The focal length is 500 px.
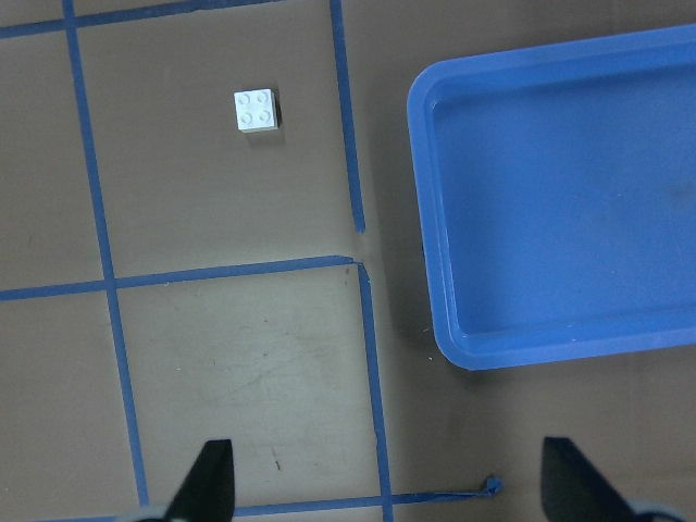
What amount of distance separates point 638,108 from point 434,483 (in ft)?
1.291

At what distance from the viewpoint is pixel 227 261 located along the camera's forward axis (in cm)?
47.4

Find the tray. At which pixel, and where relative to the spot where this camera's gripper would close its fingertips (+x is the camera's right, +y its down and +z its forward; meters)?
(564, 206), offset (0.181, -0.109, 0.295)

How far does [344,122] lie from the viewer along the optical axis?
0.457 metres

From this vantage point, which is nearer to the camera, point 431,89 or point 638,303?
point 431,89

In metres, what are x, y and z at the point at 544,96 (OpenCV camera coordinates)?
(0.171, -0.148, 0.446)

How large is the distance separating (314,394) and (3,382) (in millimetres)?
307

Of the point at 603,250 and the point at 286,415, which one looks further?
the point at 286,415

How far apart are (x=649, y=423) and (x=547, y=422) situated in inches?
3.77

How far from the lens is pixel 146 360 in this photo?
1.597 ft

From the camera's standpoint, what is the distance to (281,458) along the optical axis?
492 millimetres

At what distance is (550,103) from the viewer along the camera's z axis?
447mm

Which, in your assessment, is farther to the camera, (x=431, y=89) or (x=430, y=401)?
(x=430, y=401)

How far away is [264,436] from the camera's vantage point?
1.609 feet

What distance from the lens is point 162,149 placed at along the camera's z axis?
46.6cm

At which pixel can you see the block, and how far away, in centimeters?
(257, 110), 44.4 centimeters

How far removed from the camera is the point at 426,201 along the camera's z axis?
43.1 centimetres

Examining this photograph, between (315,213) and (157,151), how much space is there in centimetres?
15.7

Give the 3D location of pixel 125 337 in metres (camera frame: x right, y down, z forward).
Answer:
(-0.217, 0.072, 0.485)
